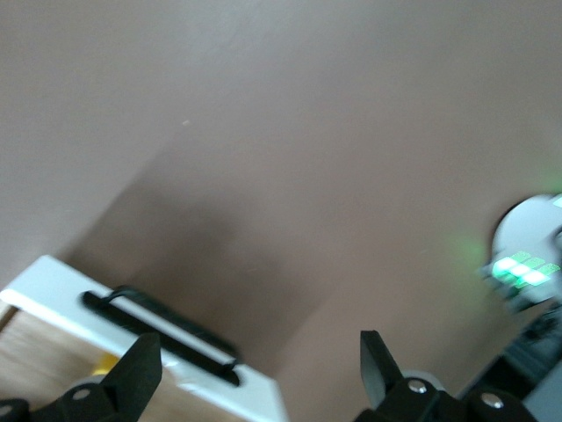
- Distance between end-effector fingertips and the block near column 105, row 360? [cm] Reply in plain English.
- The fingertips are 25.8 centimetres from the block near column 105, row 360.
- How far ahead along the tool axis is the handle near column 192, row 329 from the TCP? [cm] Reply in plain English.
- 19.9 centimetres or so.
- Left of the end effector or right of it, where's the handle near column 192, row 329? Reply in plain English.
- Left, I think.
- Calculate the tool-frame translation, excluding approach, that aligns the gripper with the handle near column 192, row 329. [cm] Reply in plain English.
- The in-plane displacement from the gripper axis to the handle near column 192, row 329 amounts to 8.7 centimetres left and 9.2 centimetres down.
